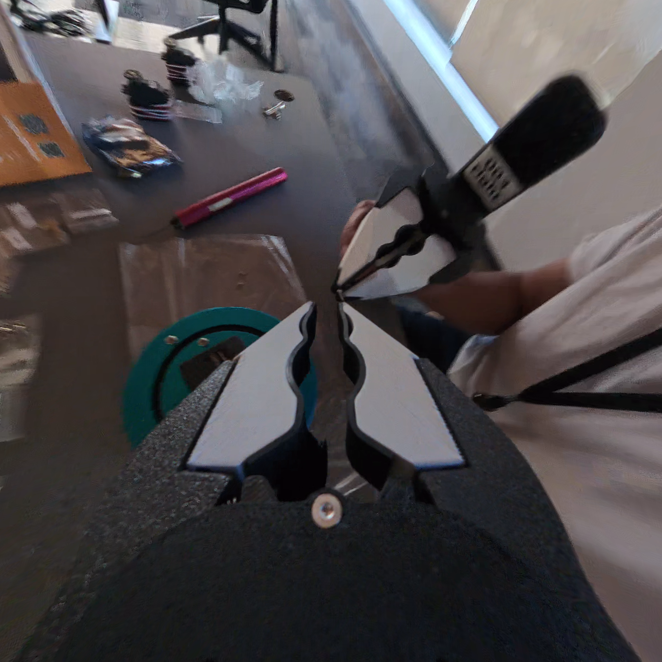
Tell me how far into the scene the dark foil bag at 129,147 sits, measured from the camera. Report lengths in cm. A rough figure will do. 33 centimetres or so.
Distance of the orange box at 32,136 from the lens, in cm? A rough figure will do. Maybe 27 centimetres.
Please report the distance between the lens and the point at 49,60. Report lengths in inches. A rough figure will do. 15 inches or so.
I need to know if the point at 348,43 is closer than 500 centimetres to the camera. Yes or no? yes
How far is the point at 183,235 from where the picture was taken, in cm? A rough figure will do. Around 32 centimetres.
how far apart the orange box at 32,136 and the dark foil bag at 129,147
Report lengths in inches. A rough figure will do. Roughly 3 inches.
